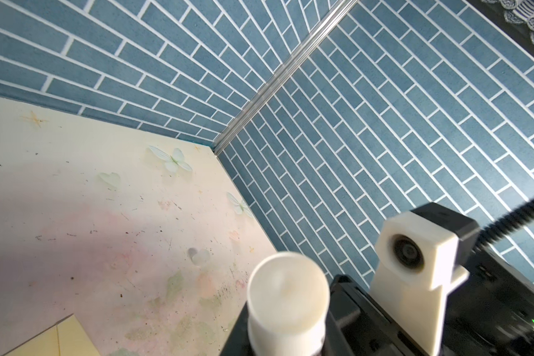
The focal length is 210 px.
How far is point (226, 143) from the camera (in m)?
0.804
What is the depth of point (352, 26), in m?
0.652
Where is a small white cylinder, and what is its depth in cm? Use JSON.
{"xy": [288, 284], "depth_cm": 6.9}
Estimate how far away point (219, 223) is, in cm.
55.5
